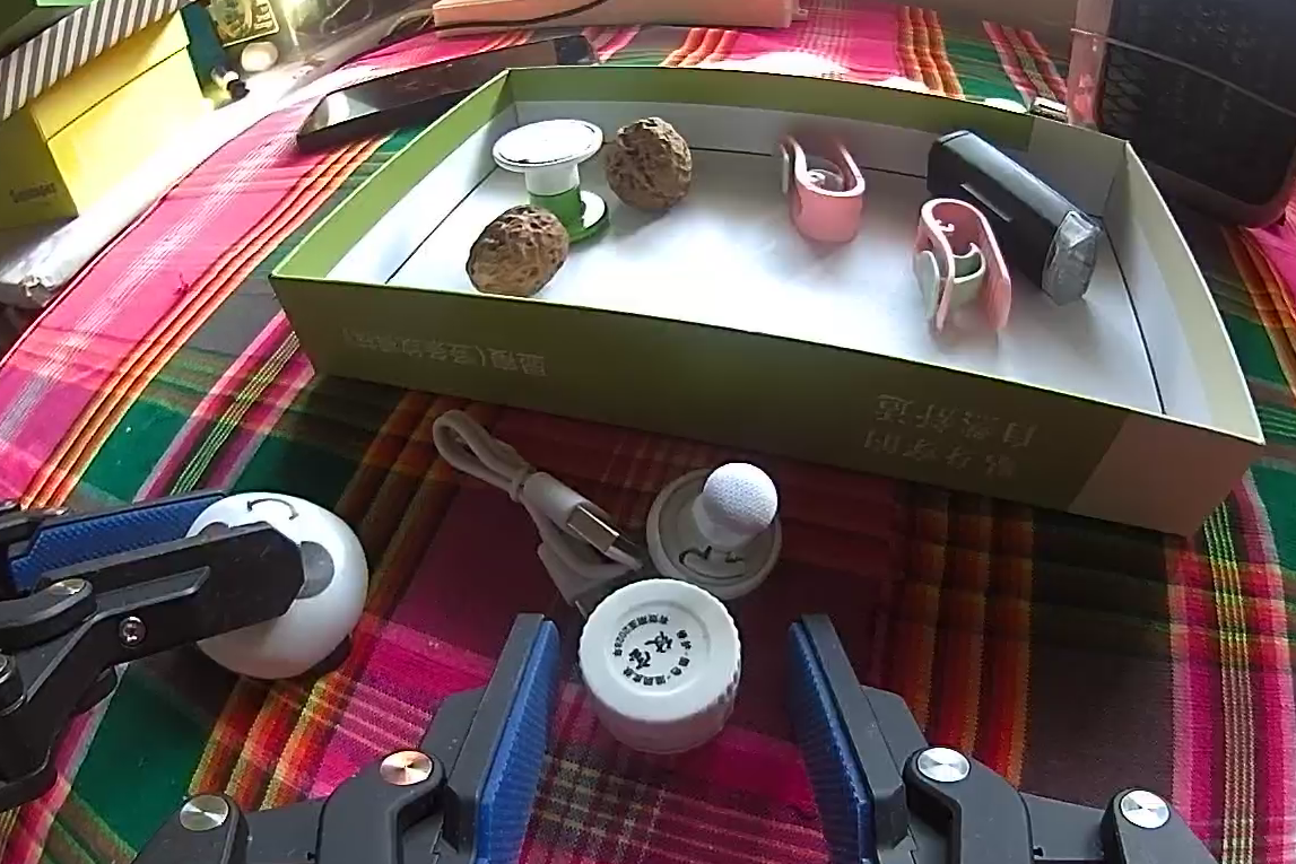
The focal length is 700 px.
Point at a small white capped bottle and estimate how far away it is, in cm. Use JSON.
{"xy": [660, 674], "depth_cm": 10.8}
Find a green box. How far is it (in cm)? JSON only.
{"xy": [671, 369], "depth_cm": 14.3}
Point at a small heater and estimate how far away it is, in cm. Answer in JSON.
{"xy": [1202, 64], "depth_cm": 18.0}
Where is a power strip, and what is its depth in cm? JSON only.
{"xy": [619, 10], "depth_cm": 38.6}
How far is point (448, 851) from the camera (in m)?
0.069
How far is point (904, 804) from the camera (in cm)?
7.3
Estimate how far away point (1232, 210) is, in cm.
21.2
